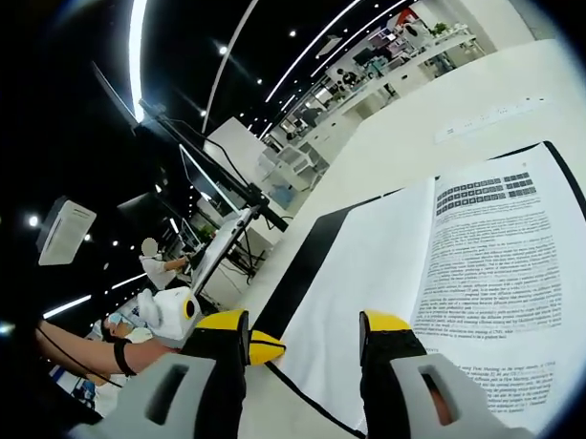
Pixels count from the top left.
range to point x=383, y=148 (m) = 0.462
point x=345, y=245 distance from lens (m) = 0.307
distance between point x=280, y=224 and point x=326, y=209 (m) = 0.241
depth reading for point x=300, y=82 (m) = 4.715
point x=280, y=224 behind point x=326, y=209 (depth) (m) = 0.203
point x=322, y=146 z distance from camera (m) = 2.674
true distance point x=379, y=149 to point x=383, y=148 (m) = 0.022
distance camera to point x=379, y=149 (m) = 0.483
